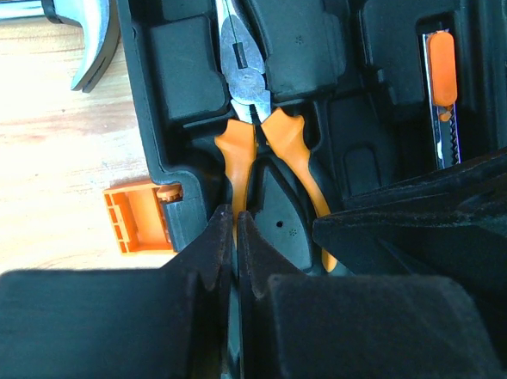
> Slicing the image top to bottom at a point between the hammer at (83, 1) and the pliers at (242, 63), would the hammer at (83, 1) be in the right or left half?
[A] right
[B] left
B
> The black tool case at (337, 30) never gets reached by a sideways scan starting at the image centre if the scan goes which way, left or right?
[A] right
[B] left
B
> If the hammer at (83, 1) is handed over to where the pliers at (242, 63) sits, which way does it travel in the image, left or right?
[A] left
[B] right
B
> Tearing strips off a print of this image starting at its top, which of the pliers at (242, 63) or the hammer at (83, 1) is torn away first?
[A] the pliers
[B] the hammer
B
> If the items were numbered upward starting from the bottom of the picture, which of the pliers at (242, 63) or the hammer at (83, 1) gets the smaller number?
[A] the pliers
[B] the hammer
A
